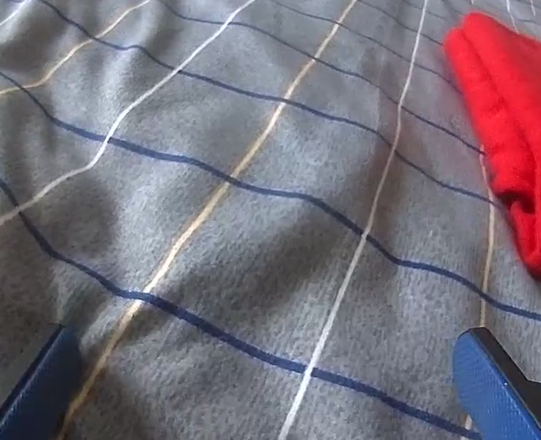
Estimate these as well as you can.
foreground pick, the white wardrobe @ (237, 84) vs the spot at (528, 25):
Not in frame
grey checked duvet in frame:
Yes
